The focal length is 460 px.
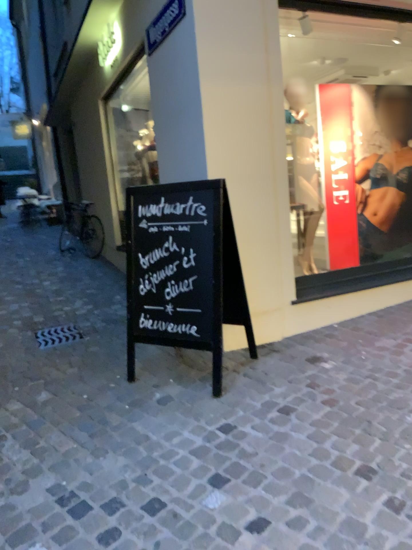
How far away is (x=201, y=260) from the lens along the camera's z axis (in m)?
2.64

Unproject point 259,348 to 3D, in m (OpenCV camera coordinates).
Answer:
(0.39, 0.57, 3.33)

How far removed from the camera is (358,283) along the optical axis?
3.84m

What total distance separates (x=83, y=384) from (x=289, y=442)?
143 cm

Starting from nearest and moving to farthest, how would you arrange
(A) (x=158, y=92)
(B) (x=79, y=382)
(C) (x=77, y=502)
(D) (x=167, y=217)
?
1. (C) (x=77, y=502)
2. (D) (x=167, y=217)
3. (B) (x=79, y=382)
4. (A) (x=158, y=92)

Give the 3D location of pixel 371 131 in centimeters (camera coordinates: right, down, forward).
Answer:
(168, -139, 464)

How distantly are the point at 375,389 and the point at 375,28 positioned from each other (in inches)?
126

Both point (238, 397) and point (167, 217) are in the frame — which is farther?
point (167, 217)

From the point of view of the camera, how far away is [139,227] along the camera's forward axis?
9.45 ft

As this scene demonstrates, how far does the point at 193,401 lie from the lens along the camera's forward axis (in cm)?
259

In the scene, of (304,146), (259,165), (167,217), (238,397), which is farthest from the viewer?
(304,146)

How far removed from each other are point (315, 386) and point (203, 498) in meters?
1.07

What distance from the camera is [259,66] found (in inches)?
125

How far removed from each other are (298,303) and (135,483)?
2.02 metres

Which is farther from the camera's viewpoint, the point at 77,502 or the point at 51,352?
the point at 51,352

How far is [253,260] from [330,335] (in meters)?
0.83

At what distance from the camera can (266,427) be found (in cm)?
226

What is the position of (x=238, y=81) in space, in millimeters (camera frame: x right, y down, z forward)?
(226, -1275, 3135)

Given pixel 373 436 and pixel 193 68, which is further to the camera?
pixel 193 68

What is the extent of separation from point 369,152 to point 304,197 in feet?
3.52

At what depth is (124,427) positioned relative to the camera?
2.38m

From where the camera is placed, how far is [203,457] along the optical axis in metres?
2.07

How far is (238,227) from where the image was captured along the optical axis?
3.22 meters
